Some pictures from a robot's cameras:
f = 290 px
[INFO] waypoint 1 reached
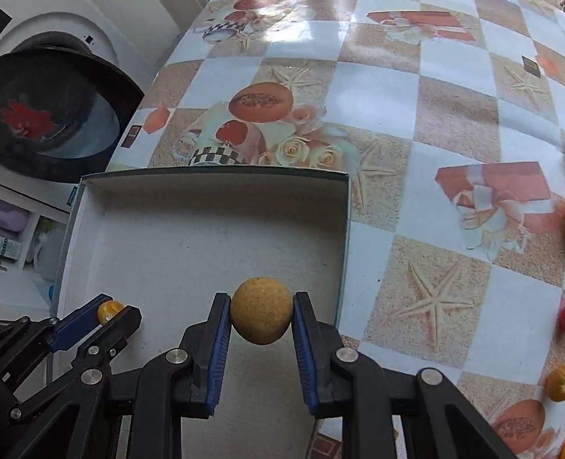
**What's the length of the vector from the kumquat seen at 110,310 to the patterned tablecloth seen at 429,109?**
Approximately 10.2 in.

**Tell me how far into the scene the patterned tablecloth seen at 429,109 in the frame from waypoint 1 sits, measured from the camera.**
Approximately 6.6 in.

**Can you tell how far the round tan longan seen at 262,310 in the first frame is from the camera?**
Approximately 4.2 in.

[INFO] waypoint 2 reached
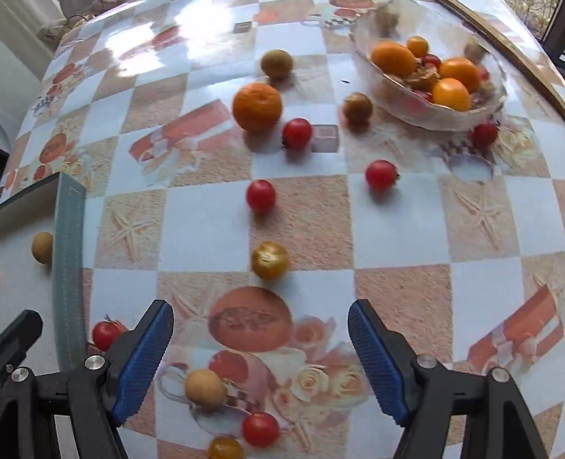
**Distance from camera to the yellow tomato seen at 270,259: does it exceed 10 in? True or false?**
False.

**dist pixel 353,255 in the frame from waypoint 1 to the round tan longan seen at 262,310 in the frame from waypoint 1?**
Approximately 2.9 in.

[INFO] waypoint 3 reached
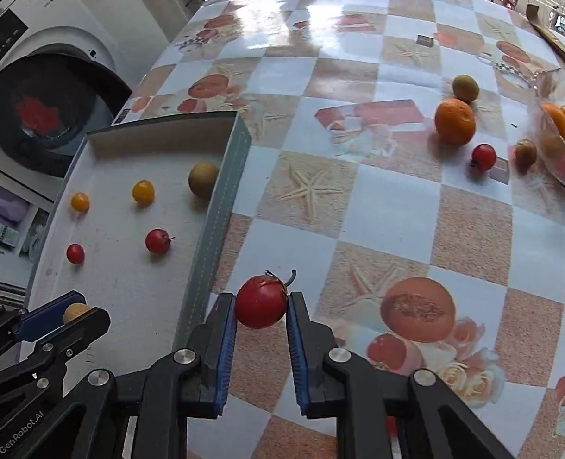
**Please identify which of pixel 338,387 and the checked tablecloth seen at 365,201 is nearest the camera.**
Pixel 338,387.

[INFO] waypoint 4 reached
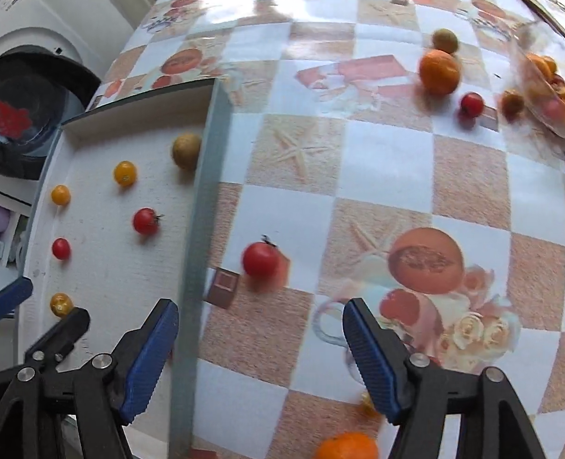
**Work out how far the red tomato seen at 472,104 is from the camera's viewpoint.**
Approximately 6.4 in.

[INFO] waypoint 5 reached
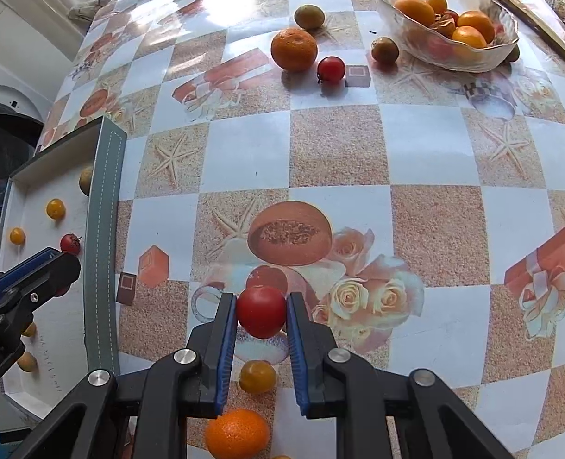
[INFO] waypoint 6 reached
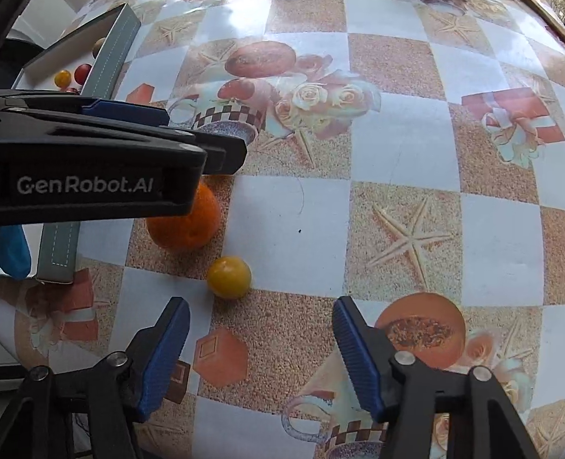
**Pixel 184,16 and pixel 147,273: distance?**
Approximately 10.0 in.

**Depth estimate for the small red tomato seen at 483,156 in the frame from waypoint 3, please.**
Approximately 6.7 in.

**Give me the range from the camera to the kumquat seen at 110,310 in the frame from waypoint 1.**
Approximately 6.3 in.

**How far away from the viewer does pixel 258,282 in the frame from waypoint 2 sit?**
Approximately 6.9 in.

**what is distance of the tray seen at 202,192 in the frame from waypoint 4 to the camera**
Approximately 6.9 in.

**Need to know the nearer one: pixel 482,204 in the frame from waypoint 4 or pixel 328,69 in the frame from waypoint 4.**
Pixel 482,204 in the frame from waypoint 4.

